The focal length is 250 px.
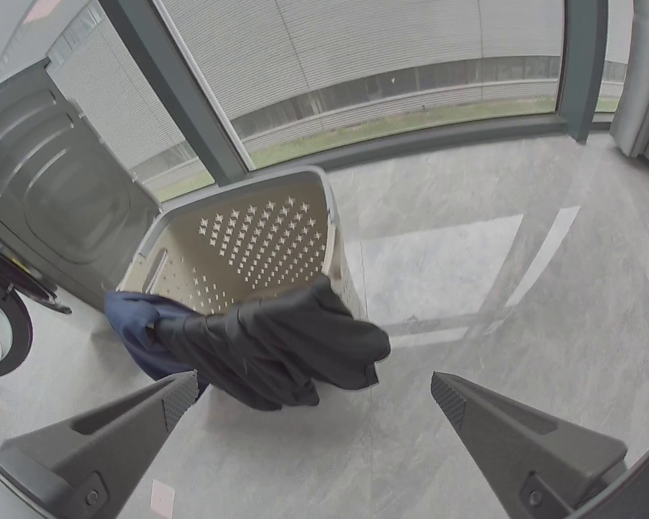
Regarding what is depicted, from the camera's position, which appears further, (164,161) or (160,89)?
(164,161)

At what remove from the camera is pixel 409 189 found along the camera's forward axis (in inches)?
32.06

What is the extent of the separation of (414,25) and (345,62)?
0.27 metres

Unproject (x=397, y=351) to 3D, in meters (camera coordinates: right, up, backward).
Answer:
(0.162, -0.202, -0.527)

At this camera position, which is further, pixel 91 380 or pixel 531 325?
pixel 91 380

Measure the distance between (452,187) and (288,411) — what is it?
31.90 inches

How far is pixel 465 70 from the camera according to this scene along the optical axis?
2.356 feet

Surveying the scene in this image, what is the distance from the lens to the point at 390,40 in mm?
659

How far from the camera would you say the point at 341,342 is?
0.30 metres

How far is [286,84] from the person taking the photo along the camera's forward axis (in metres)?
0.79

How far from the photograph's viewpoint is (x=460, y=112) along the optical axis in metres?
0.85

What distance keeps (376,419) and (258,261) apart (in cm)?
44.1

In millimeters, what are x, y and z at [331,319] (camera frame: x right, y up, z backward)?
(8, -65, -270)

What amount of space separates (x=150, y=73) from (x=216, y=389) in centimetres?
98.2

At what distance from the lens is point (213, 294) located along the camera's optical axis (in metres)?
0.59

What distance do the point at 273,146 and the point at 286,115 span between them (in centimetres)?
15.2

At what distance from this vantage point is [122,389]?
639mm

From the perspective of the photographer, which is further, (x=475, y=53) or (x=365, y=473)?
(x=475, y=53)

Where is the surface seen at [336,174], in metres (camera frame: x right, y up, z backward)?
(0.052, 0.342, -0.977)

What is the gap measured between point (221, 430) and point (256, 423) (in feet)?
0.33

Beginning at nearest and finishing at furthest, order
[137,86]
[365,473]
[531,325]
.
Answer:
1. [365,473]
2. [531,325]
3. [137,86]

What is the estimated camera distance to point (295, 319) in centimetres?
25.8

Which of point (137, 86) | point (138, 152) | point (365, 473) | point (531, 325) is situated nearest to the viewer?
point (365, 473)
